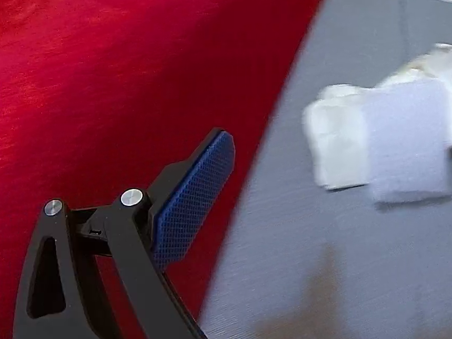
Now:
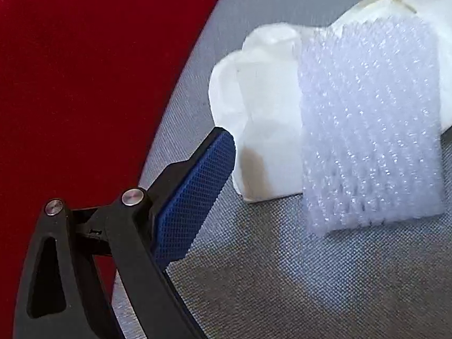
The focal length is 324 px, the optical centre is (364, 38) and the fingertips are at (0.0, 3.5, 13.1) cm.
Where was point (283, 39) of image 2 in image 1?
[348, 94]
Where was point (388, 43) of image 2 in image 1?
[416, 95]
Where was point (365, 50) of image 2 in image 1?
[402, 99]
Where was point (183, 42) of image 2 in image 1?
[267, 96]
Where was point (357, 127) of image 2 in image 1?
[398, 144]
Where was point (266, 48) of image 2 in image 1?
[339, 98]
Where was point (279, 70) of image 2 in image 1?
[350, 111]
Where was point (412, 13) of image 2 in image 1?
[431, 77]
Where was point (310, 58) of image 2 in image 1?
[369, 104]
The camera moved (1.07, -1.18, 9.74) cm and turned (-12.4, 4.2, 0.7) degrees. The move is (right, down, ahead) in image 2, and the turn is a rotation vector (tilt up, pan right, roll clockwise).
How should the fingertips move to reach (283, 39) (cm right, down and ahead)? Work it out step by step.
Match in image 1: (348, 94)
Lens distortion: small
Without the rotation = (348, 94) rotated by (12.4, -4.2, -0.7) degrees = (325, 24)
Parallax in x = 325 - 283 = 42 px
Pixels from centre = 325 - 364 = -39 px
Depth = (focal length · move right - pixels from centre · move ahead) / parallax = (324 · 1.07 - (-39) · 9.74) / 42 = (346.68 - (-379.86)) / 42 = 726.54 / 42 = 17.3 cm
Right of the camera = (x - centre x) · depth / focal length = (283 - 364) · 17.3 / 324 = -4.3 cm
Down from the camera = (y - centre y) · depth / focal length = (39 - 38) · 17.3 / 324 = 0.1 cm
From the fingertips = (right, down, depth) - fingertips = (-4.3, 0.1, 17.3) - (0.0, 3.5, 13.1) = (-4.3, -3.4, 4.2) cm
Would closing now pinch that exact spot? no
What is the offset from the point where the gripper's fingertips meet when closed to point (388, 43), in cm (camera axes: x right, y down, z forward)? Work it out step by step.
Match in image 1: (416, 95)
Lens distortion: too large to triangulate
Depth by eye ≈ 14.2 cm
Right of the camera = (x - centre x) · depth / focal length = (388 - 364) · 14.2 / 324 = 1.1 cm
Down from the camera = (y - centre y) · depth / focal length = (43 - 38) · 14.2 / 324 = 0.2 cm
From the fingertips = (right, down, depth) - fingertips = (1.1, 0.2, 14.2) - (0.0, 3.5, 13.1) = (1.1, -3.3, 1.1) cm
Would closing now pinch that exact spot? no
